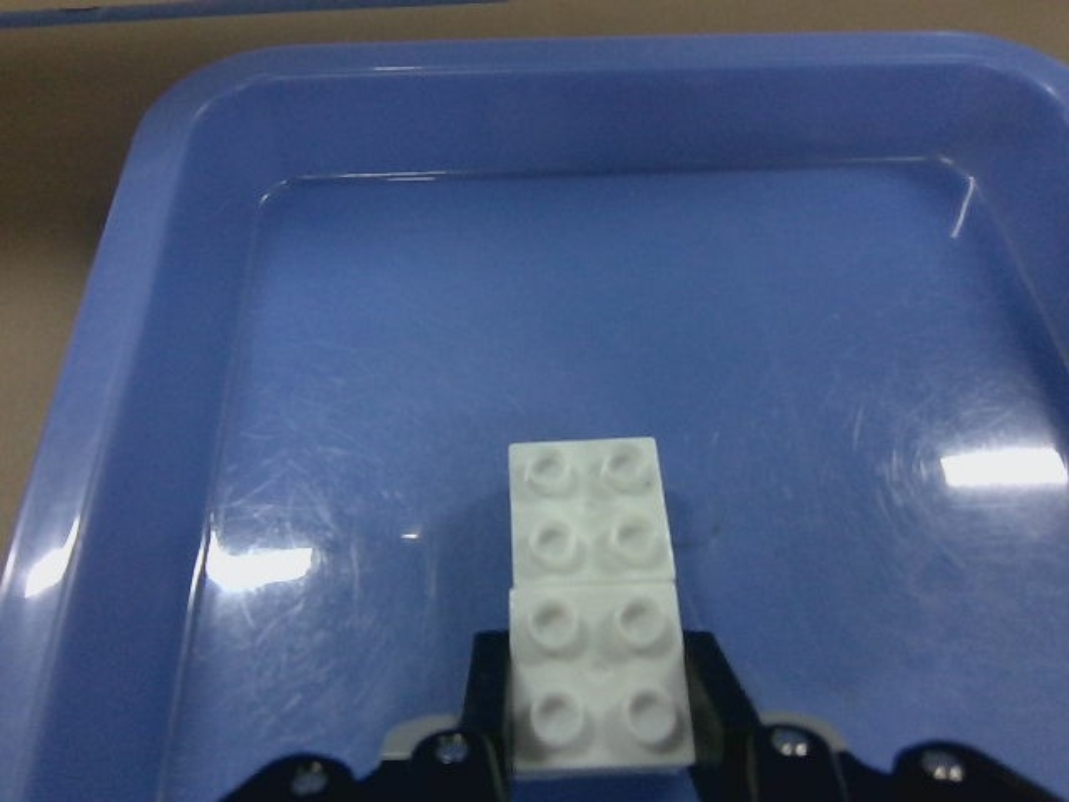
1. Determine the physical width of one of the white blocks. (Unit: cm) Number only.
3.2
2. Next: overall length of one of the white blocks. (Unit: cm) Number only.
6.4
